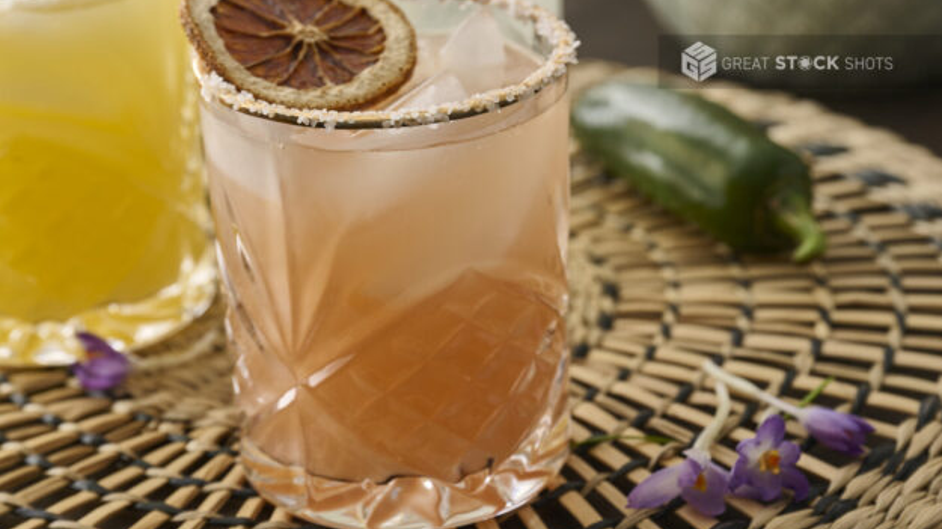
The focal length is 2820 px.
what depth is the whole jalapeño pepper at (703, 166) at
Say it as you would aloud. seventy-four centimetres
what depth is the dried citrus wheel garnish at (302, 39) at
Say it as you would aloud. sixty-three centimetres
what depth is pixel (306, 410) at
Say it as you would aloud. sixty-three centimetres
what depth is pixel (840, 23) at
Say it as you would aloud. eighty-two centimetres
